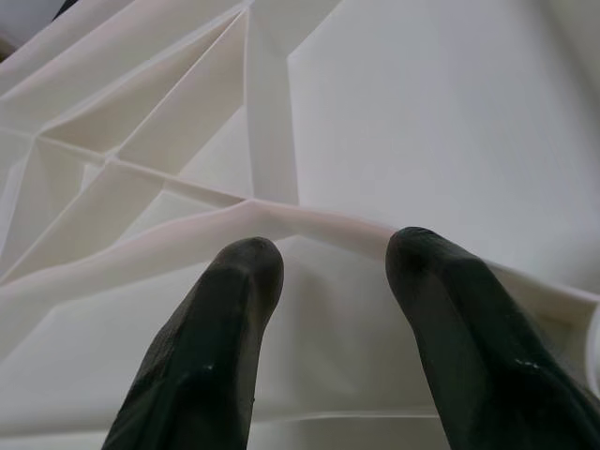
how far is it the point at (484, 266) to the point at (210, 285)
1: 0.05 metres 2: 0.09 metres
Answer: 1
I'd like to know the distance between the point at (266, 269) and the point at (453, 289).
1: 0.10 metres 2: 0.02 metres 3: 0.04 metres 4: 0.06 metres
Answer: 3
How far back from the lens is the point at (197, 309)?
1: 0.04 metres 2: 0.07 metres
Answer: 2
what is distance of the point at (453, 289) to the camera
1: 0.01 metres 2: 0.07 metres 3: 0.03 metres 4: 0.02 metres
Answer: 2
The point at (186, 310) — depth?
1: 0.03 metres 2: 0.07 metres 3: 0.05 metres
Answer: 2
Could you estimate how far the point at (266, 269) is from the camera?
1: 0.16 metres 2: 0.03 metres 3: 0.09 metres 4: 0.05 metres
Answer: 3
